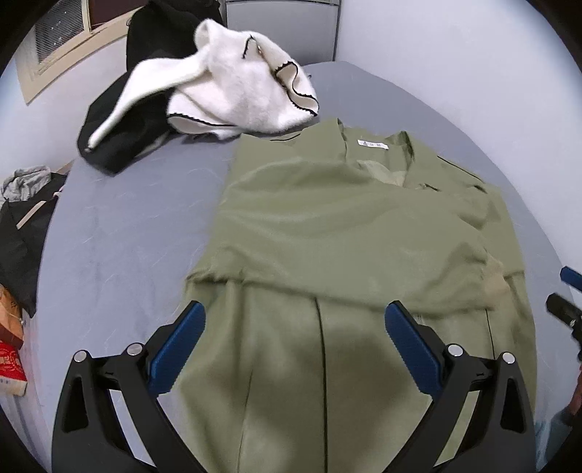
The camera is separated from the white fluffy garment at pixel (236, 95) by 31.0 centimeters.
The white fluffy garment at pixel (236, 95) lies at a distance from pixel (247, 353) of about 37.7 centimeters.
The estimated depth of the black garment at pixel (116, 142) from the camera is 29.8 centimeters.
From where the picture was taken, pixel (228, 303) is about 21.2 centimeters away.
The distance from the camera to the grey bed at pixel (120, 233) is 26.3 centimeters.
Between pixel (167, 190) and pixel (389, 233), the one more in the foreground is pixel (389, 233).
